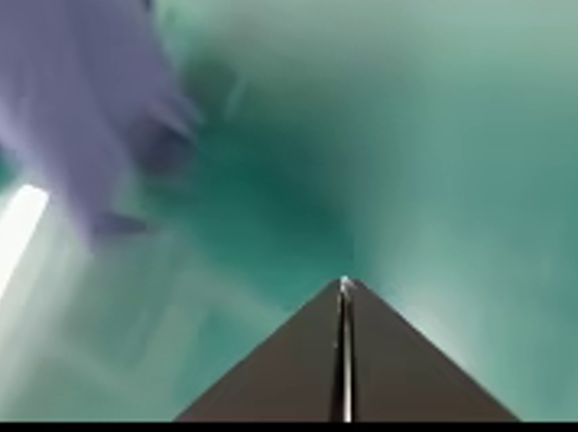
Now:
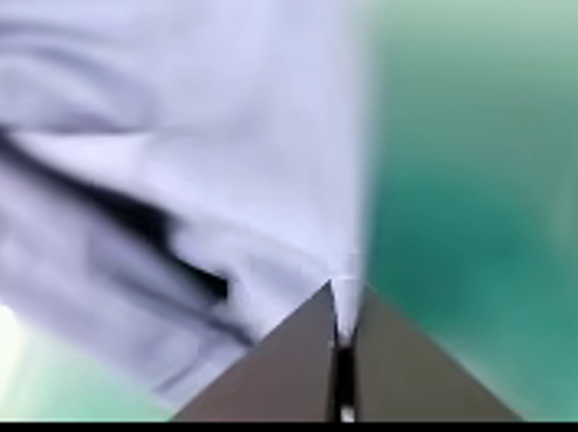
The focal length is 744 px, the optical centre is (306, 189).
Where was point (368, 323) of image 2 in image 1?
on the gripper
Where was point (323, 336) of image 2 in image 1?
on the gripper
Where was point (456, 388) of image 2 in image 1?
on the gripper
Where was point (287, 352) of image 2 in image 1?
on the gripper
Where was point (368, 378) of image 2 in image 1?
on the gripper
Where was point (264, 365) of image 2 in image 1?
on the gripper
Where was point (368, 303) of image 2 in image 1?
on the gripper
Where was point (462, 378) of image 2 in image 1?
on the gripper
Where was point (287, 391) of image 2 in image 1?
on the gripper
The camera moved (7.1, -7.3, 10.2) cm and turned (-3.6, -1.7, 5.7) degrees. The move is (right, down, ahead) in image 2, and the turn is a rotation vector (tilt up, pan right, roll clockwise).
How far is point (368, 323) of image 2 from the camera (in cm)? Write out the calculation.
In image 1: it moves with the camera, so can't triangulate
Estimated depth ≈ 14.0 cm
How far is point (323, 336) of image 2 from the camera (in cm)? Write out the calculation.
In image 1: it moves with the camera, so can't triangulate
Estimated depth ≈ 13.6 cm
